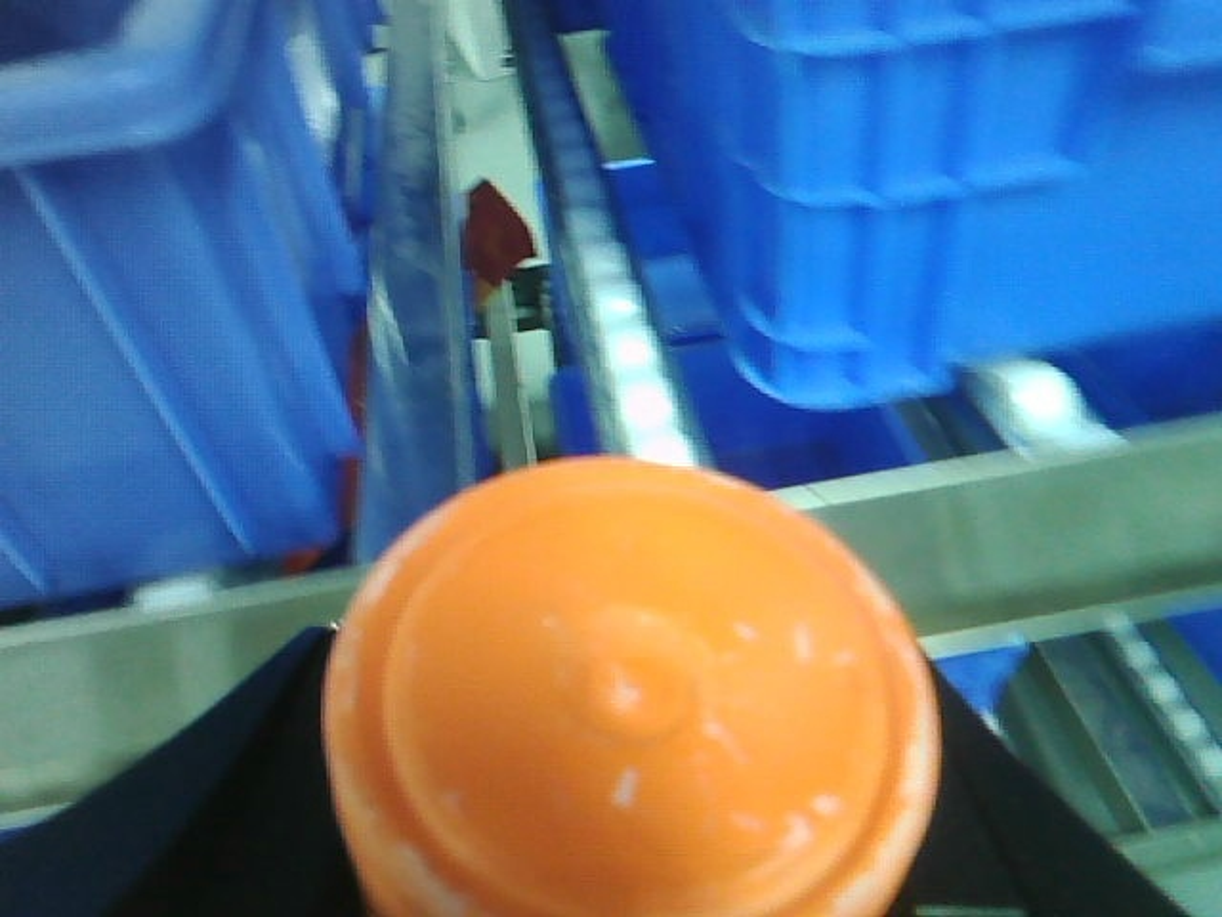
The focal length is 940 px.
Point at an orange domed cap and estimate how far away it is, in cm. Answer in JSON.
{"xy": [632, 667], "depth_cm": 7.9}
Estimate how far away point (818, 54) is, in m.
0.26
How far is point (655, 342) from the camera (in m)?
0.40
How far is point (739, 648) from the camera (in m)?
0.08
